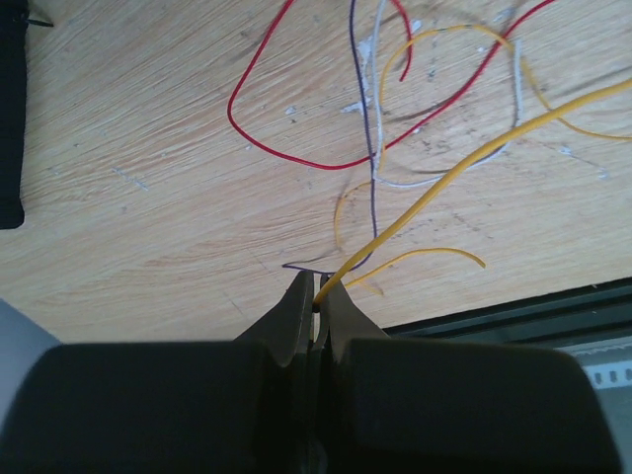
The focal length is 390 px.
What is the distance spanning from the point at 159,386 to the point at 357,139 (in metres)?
0.203

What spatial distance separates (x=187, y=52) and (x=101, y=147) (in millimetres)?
91

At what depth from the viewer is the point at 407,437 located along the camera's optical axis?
30 mm

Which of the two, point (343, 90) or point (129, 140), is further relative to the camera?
point (129, 140)

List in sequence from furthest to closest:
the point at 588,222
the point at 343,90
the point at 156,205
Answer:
the point at 156,205 → the point at 588,222 → the point at 343,90

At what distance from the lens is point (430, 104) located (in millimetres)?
202

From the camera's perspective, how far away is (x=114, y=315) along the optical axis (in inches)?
14.38

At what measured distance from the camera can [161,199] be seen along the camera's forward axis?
26.6cm

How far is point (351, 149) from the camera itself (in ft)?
0.735

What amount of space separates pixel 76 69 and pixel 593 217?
12.34 inches

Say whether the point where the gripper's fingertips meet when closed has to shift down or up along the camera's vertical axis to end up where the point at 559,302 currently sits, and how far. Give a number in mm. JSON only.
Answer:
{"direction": "down", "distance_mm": 29}

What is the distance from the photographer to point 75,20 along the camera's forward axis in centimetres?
19.6

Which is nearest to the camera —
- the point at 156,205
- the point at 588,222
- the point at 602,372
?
the point at 588,222

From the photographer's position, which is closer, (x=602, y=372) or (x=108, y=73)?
(x=108, y=73)

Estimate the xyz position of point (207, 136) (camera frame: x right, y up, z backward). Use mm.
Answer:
(-65, 60, -230)

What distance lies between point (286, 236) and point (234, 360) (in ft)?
0.788

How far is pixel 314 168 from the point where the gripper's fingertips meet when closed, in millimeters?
104

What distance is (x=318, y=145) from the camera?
22.5 centimetres

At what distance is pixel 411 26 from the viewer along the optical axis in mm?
180

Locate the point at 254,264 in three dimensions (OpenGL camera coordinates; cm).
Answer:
(-4.7, -2.0, -29.5)

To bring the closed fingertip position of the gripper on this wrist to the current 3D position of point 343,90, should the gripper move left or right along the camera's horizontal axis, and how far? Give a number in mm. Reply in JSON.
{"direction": "right", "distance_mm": 20}

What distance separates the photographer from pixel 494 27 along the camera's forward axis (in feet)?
0.577

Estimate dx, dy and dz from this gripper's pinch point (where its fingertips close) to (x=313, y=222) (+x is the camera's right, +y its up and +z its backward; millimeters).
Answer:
(4, 28, -113)

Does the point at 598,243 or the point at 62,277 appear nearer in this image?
the point at 598,243

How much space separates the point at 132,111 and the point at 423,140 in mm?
169

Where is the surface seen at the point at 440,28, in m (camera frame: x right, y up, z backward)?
(0.058, 0.098, -0.179)

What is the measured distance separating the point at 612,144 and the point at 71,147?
0.318 metres
